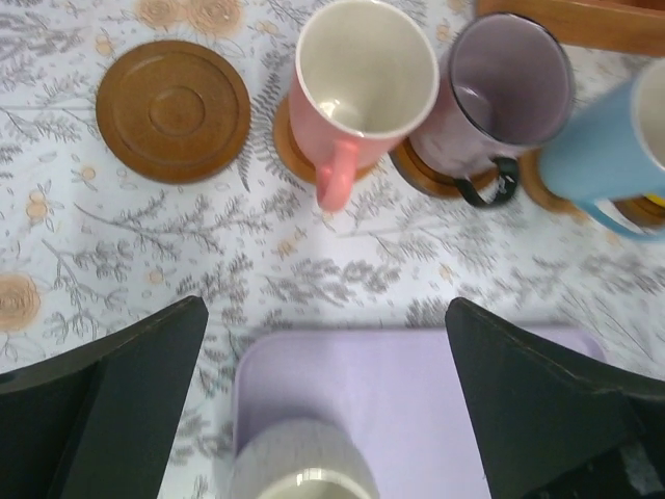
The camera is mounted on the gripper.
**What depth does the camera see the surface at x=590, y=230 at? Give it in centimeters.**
~36.2 cm

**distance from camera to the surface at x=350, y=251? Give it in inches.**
~12.6 in

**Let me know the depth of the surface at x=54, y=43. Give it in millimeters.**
~294 mm

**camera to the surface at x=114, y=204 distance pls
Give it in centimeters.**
~29.0 cm

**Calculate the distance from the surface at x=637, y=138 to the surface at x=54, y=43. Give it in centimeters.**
~40.6 cm

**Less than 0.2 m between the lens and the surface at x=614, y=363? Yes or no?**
no

